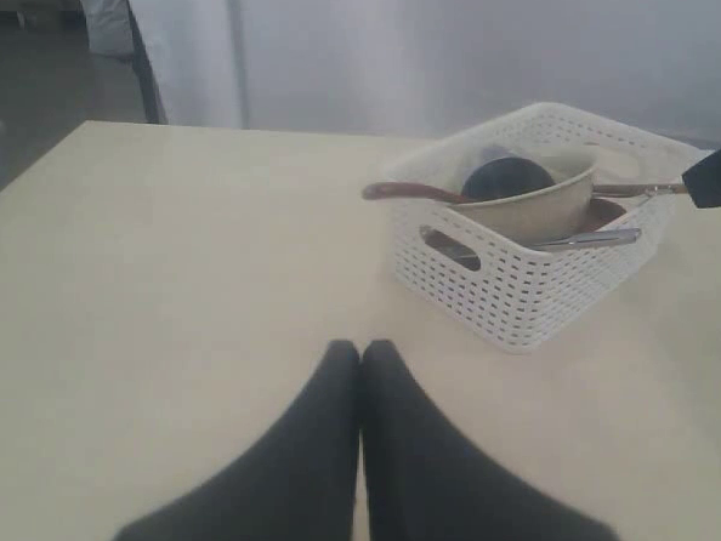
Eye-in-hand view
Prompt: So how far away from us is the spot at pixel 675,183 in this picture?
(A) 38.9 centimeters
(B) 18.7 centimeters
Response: (A) 38.9 centimeters

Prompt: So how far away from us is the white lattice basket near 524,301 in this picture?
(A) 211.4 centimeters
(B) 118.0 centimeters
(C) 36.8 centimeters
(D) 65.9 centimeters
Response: (C) 36.8 centimeters

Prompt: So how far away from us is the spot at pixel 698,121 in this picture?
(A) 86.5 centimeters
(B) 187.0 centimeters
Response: (A) 86.5 centimeters

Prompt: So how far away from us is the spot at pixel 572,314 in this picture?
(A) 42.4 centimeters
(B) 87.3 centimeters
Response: (A) 42.4 centimeters

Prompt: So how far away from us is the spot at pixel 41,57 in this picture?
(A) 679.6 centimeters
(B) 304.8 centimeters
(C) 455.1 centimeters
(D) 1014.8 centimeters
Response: (B) 304.8 centimeters

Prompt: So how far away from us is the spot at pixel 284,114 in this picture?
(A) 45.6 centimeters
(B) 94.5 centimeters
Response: (B) 94.5 centimeters

